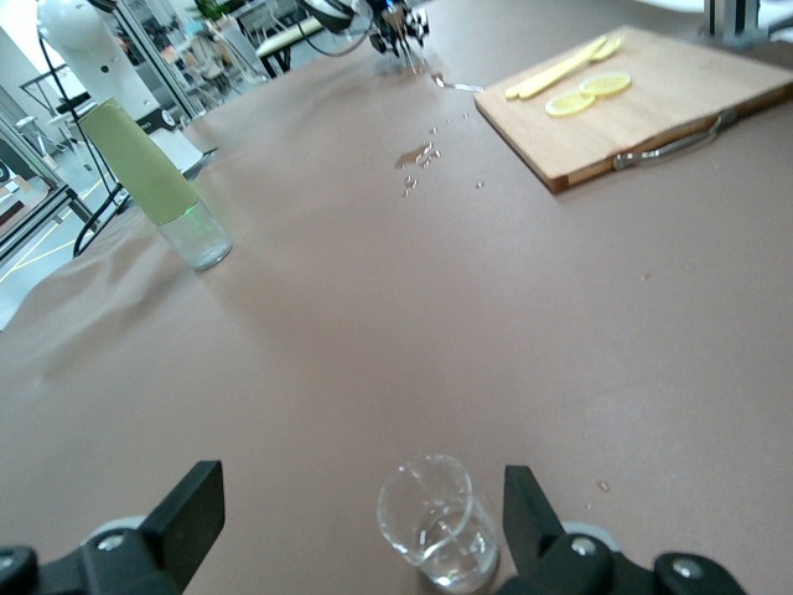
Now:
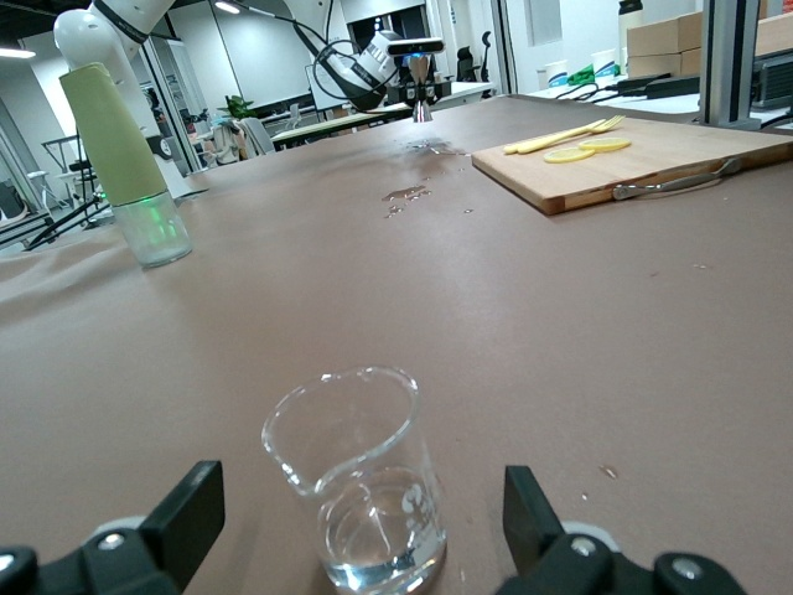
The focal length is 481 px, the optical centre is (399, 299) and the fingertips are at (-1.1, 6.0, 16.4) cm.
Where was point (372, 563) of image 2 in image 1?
[455, 570]
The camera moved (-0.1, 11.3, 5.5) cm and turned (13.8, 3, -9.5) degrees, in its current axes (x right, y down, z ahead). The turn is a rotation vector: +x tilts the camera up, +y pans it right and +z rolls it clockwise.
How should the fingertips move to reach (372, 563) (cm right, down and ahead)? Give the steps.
In image 1: (455, 570)
Lens distortion: small
Corrected for the turn = (455, 570) rotated by (-13.8, -3, 9.5) degrees = (373, 754)
Disparity in y = 754 − 563 = 191 px
Pixels from centre = 754 − 299 = 455 px
Depth = (focal length × move down − pixels from centre × move ahead) / disparity = (481 × 11.3 − 455 × 5.5) / 191 = (5435.3 − 2502.5) / 191 = 2932.8 / 191 = 15.4 cm
Right of the camera = (x − centre x) × depth / focal length = (372 − 399) × 15.4 / 481 = -0.9 cm
Down from the camera = (y − centre y) × depth / focal length = (563 − 299) × 15.4 / 481 = 8.5 cm
Offset = (right, down, depth) − fingertips = (-0.9, 8.5, 15.4) − (-1.1, 6.0, 16.4) = (0.2, 2.5, -1.0) cm
Would the fingertips close on that exact spot? no
